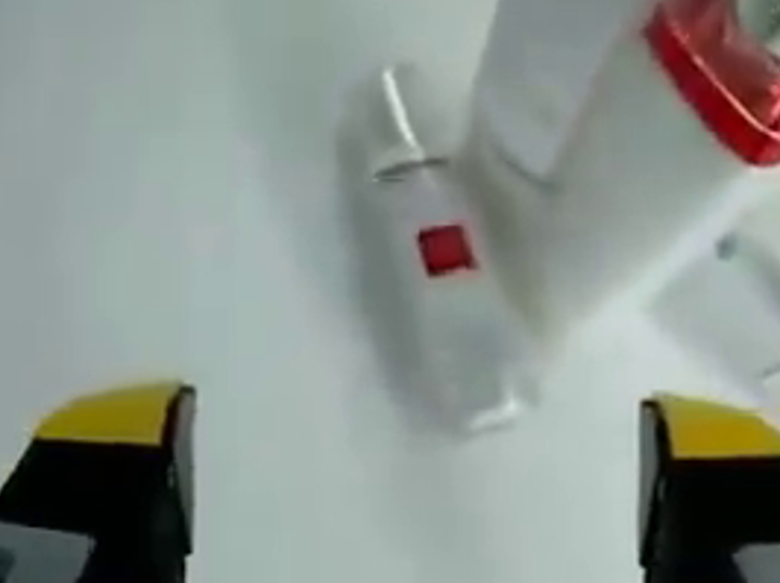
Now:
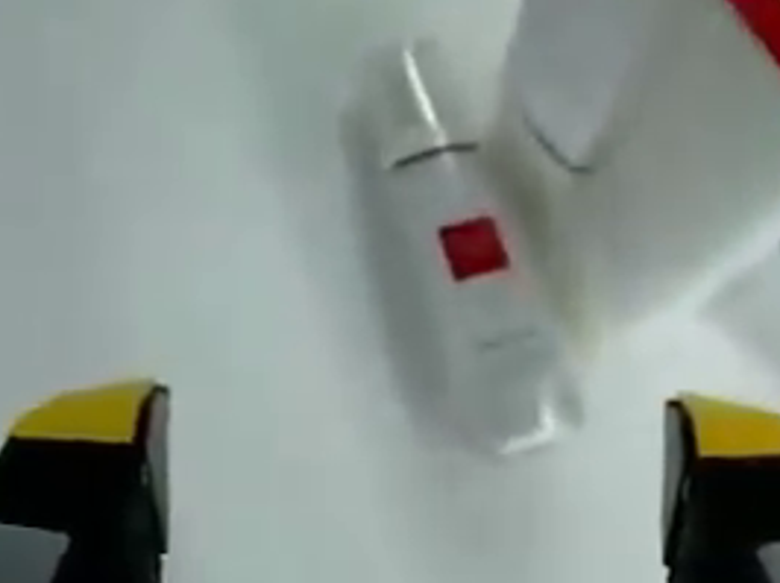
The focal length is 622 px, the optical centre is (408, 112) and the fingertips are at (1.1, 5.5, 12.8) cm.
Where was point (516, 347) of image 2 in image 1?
[484, 338]
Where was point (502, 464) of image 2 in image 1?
[472, 442]
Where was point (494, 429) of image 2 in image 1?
[465, 411]
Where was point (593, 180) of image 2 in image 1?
[556, 194]
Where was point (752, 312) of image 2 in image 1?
[695, 310]
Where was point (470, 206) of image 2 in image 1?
[444, 214]
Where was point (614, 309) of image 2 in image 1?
[570, 305]
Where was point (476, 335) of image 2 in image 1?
[448, 327]
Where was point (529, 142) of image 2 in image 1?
[494, 160]
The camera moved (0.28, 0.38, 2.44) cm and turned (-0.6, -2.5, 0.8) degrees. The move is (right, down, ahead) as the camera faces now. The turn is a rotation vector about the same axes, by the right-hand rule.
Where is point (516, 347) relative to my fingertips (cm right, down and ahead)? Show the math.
Same point in image 1: (484, 338)
Lens distortion: too large to triangulate
Depth by eye: about 14.1 cm
Right of the camera: about 2.6 cm
Down from the camera: about 5.7 cm
From the fingertips = (right, down, depth) - fingertips = (2.6, 5.7, 14.1) - (1.1, 5.5, 12.8) = (1.5, 0.2, 1.3) cm
Between the fingers? maybe
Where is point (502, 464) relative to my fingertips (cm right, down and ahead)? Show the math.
Same point in image 1: (472, 442)
Lens distortion: too large to triangulate
Depth by eye: about 15.1 cm
Right of the camera: about 2.6 cm
Down from the camera: about 9.7 cm
From the fingertips = (right, down, depth) - fingertips = (2.6, 9.7, 15.1) - (1.1, 5.5, 12.8) = (1.5, 4.2, 2.3) cm
Between the fingers? no
